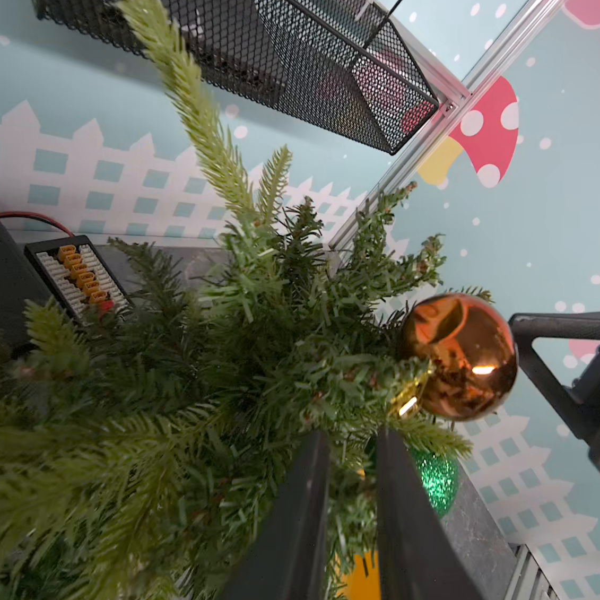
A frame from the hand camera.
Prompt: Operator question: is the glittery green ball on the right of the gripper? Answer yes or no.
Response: Yes.

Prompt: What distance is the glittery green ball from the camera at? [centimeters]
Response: Approx. 15.9 cm.

